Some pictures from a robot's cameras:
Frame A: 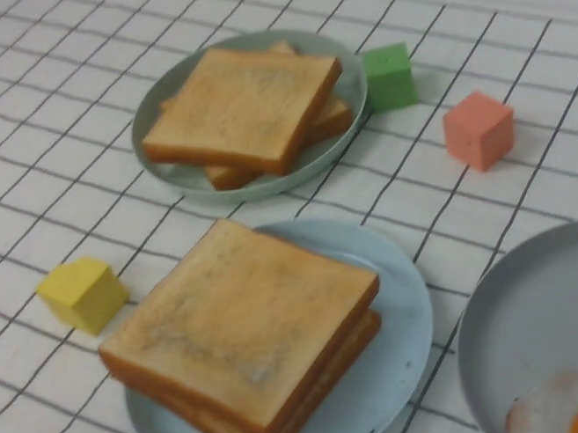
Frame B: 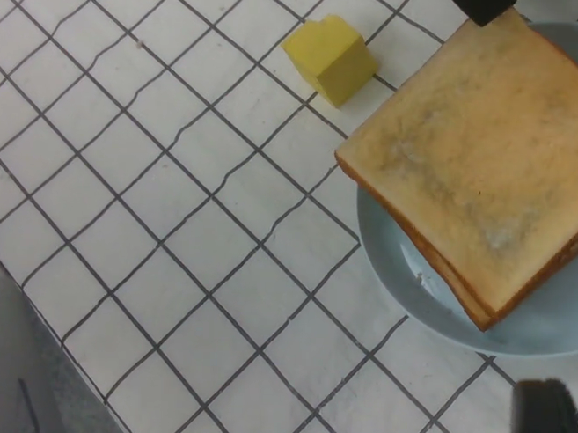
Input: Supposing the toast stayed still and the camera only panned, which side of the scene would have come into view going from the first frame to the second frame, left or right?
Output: left
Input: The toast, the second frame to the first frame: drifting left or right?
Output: left
